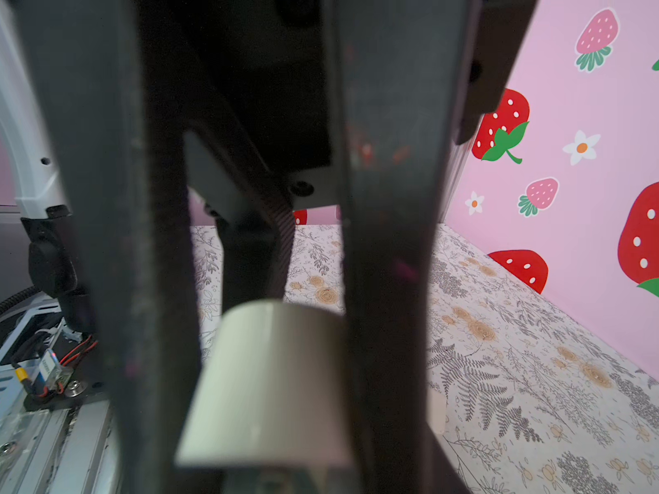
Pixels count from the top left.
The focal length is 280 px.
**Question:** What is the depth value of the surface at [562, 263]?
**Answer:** 567 millimetres

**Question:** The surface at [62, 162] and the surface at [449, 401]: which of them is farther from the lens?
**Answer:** The surface at [449, 401]

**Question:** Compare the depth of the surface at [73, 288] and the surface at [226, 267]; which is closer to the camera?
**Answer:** The surface at [226, 267]

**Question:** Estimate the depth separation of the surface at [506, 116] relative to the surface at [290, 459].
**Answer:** 642 millimetres

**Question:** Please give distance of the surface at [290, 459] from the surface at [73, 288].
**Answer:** 359 millimetres

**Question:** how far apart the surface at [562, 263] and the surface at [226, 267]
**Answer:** 725 millimetres

